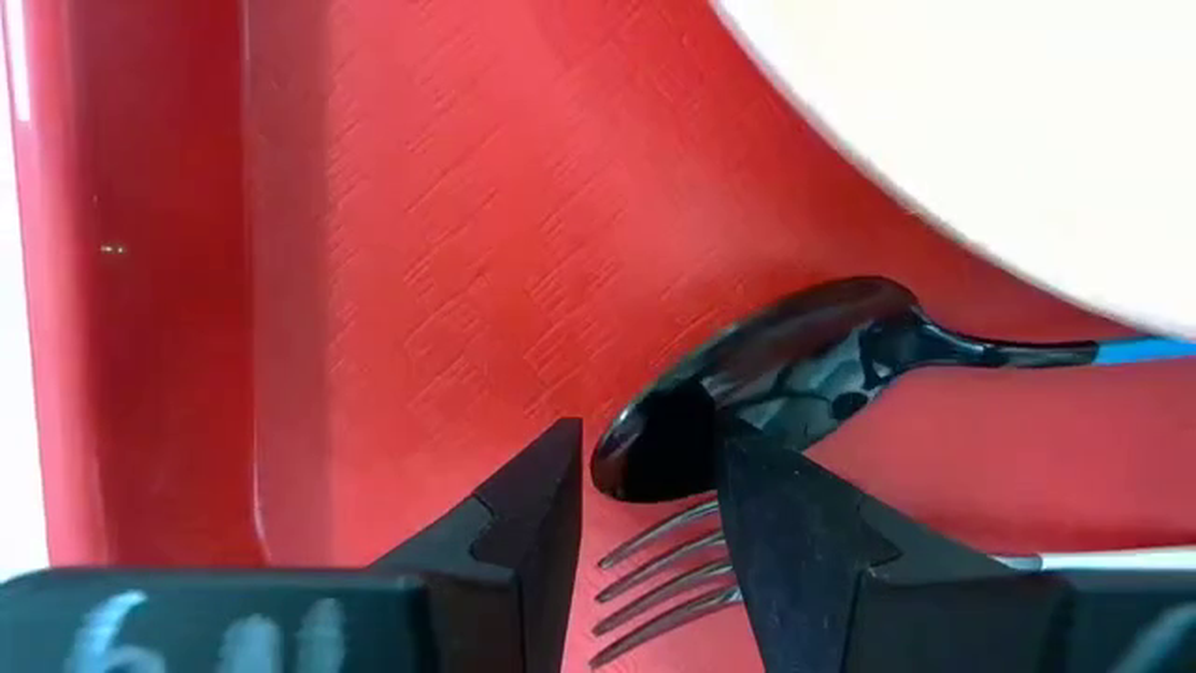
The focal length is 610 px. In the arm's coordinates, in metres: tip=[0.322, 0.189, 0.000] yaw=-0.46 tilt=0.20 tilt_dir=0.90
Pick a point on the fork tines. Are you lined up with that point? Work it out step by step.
Fork tines: at (651, 569)
Spot straight below the gripper: (657, 447)
Error right in the image ≈ -0.001 m
Error up in the image ≈ -0.025 m
Image right, in the arm's axes = (cos(yaw), sin(yaw)) = (cos(-0.46), sin(-0.46)) = (0.896, -0.444)
Image up, in the arm's axes = (-sin(yaw), cos(yaw)) = (0.444, 0.896)
Move = error right * image right + error up * image up = -0.001 * (0.896, -0.444) + (-0.025) * (0.444, 0.896) = (-0.012, -0.022) m
Target = tip + move = (0.322, 0.189) + (-0.012, -0.022) = (0.310, 0.167) m
Distance to move = sqrt((-0.012)^2 + (-0.022)^2) = 0.025 m
Lined up (within 0.02 m)? 0.025 >= 0.02, so no
